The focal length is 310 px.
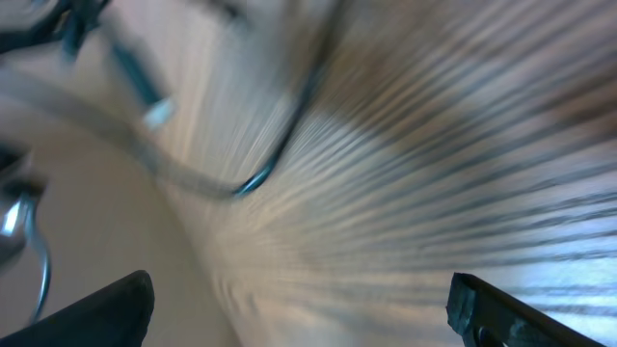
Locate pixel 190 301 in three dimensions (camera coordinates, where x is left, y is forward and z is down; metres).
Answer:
(0.282, 0.762, 0.315)

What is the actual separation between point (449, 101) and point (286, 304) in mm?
328

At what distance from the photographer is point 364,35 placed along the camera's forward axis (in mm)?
146

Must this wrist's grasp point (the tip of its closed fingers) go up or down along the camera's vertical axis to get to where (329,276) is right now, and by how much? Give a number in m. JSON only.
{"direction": "down", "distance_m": 0.054}

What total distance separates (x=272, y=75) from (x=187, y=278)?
2.301 feet

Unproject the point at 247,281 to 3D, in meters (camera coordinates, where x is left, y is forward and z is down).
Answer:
(0.090, 0.483, 0.169)

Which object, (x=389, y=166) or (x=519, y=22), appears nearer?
(x=519, y=22)

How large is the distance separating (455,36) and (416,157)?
56 millimetres

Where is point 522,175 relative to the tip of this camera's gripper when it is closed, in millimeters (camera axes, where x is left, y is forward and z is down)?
(-82, 22, -34)

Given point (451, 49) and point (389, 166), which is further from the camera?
point (389, 166)

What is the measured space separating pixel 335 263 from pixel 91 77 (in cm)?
78.6

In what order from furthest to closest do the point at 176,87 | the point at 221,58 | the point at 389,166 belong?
the point at 176,87 → the point at 221,58 → the point at 389,166

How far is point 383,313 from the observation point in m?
0.23

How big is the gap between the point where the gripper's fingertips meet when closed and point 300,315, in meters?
0.30

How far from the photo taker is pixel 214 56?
0.27 meters

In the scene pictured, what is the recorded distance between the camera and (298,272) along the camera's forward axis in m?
0.32

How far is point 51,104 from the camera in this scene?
74.9cm

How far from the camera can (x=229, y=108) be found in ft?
0.95

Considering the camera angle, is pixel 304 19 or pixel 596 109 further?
pixel 304 19

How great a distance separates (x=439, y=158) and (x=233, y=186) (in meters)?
0.27

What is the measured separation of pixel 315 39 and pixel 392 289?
0.16 metres

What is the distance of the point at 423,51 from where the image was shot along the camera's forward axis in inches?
5.00

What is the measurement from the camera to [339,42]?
159 mm

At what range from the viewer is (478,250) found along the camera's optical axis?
0.14m

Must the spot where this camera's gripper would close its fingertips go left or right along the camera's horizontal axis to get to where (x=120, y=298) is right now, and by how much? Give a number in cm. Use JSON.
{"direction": "left", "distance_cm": 4.6}

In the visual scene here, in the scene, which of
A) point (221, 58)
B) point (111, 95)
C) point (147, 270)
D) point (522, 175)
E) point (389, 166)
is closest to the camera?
point (522, 175)

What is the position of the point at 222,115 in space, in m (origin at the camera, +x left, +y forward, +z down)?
(0.083, 0.311, -0.057)
